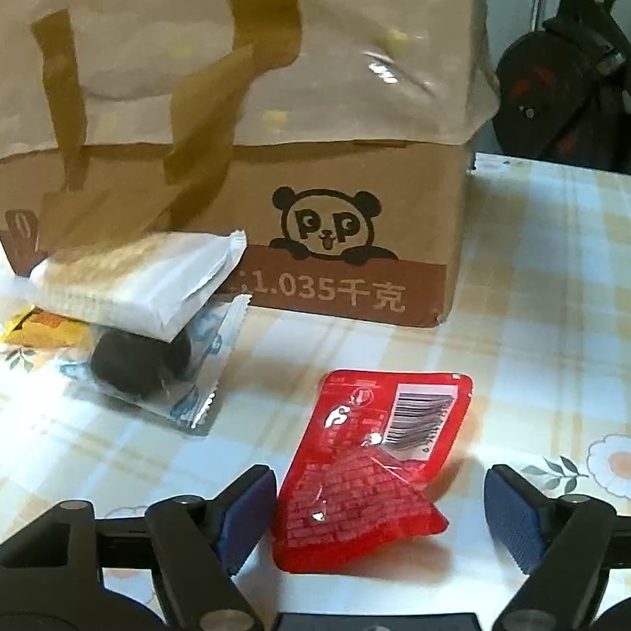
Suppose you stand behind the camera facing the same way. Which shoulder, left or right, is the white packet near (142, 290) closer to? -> left
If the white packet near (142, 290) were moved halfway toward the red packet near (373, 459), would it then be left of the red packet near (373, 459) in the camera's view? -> yes
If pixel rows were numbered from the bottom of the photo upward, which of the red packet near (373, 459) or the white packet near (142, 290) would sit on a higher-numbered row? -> the white packet
